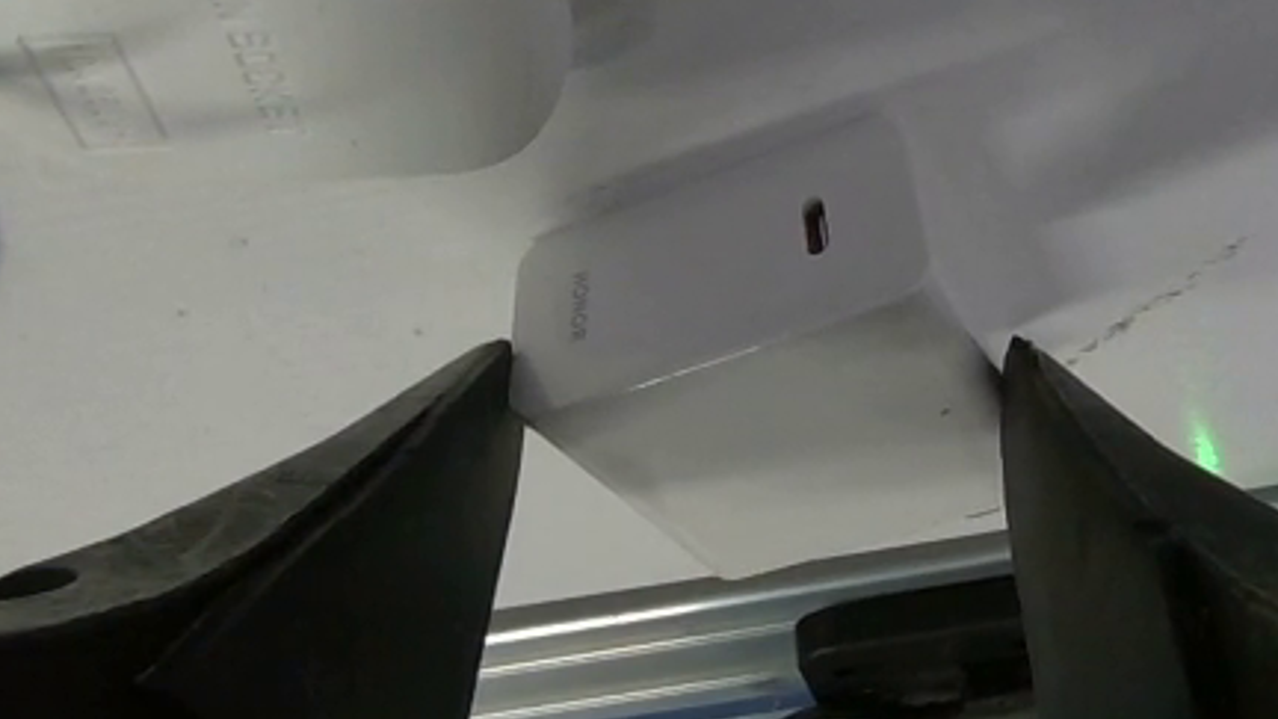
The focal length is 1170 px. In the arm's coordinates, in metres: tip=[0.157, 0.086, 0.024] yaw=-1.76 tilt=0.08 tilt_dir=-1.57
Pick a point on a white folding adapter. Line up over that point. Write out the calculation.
White folding adapter: pixel (746, 350)
Where the gripper would land: (757, 372)
Offset right in the picture ~ -0.001 m
Offset up in the picture ~ 0.017 m
Picture right, in the arm's axes = (cos(yaw), sin(yaw)) = (cos(-1.76), sin(-1.76)) = (-0.188, -0.982)
Picture up, in the arm's axes = (-sin(yaw), cos(yaw)) = (0.982, -0.188)
Move = offset right * picture right + offset up * picture up = -0.001 * (-0.188, -0.982) + 0.017 * (0.982, -0.188) = (0.017, -0.002) m
Target = tip + move = (0.157, 0.086) + (0.017, -0.002) = (0.174, 0.084) m
Length of the move = sqrt(0.017**2 + (-0.002)**2) = 0.017 m
Lined up to begin with (within 0.02 m)? 0.017 < 0.02, so yes
